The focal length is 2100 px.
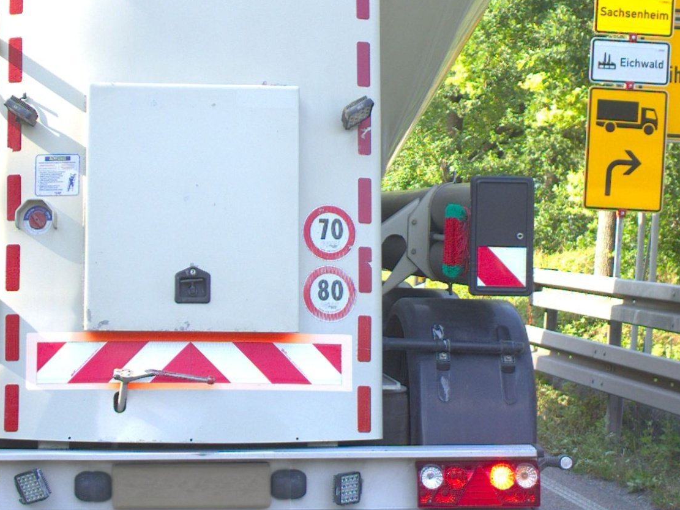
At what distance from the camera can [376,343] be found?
726 centimetres

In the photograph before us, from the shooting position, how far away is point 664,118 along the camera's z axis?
605 inches

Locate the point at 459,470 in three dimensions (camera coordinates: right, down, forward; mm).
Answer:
(410, 734, 7201)

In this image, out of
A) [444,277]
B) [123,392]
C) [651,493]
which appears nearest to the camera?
[123,392]

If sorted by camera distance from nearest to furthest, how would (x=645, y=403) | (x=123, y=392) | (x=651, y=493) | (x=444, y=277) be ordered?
1. (x=123, y=392)
2. (x=444, y=277)
3. (x=651, y=493)
4. (x=645, y=403)

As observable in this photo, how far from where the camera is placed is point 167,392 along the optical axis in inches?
279

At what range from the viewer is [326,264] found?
7.20 m

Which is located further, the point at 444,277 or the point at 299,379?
the point at 444,277

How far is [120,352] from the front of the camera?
707 centimetres

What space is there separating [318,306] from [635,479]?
5522 millimetres

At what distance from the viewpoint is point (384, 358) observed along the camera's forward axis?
7233mm

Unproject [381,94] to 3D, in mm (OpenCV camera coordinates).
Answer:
(146, -556, 7336)

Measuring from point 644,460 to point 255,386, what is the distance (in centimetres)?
601

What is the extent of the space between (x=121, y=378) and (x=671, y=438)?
7.06 meters

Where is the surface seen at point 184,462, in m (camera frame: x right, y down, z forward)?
(-0.68, 0.90, 9.15)

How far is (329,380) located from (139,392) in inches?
25.7

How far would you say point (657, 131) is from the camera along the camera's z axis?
15391 mm

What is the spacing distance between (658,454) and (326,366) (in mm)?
6101

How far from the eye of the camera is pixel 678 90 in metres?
15.5

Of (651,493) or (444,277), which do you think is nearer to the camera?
(444,277)

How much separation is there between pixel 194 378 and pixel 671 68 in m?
8.94

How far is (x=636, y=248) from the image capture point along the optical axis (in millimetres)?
30769

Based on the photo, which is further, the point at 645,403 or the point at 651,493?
the point at 645,403
